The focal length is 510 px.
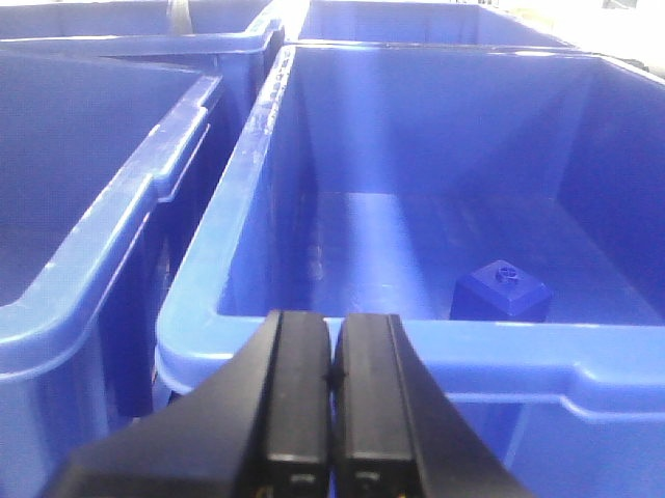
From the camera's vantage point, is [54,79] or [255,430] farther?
[54,79]

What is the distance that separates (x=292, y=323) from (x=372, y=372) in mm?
27

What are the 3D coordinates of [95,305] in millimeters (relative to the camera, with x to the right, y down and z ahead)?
(-77, 27, 176)

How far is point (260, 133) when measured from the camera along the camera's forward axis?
0.300m

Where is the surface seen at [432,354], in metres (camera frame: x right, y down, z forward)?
(0.030, 0.035, 0.141)

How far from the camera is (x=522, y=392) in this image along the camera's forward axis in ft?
0.473

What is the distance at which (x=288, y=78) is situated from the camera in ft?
1.407

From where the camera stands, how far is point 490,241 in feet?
1.744

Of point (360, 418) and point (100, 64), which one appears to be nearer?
point (360, 418)

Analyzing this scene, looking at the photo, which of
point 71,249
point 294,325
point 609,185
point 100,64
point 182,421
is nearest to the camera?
point 182,421

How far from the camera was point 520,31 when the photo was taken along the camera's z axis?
2.516ft

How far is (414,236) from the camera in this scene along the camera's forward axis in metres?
0.536

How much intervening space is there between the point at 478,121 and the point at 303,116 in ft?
0.640

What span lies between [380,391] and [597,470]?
4.68 inches

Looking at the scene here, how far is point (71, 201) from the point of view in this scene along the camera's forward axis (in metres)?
0.491

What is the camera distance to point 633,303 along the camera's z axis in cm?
44.4

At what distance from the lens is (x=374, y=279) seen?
46.6 centimetres

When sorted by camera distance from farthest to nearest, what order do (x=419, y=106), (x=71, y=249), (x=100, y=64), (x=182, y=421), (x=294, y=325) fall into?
(x=419, y=106)
(x=100, y=64)
(x=71, y=249)
(x=294, y=325)
(x=182, y=421)

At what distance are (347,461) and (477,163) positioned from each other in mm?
564

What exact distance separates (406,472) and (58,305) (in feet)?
0.429

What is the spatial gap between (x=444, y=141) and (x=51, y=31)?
575 mm

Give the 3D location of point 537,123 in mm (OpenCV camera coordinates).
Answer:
(240, -115, 576)

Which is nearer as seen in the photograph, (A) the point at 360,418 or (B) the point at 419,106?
(A) the point at 360,418
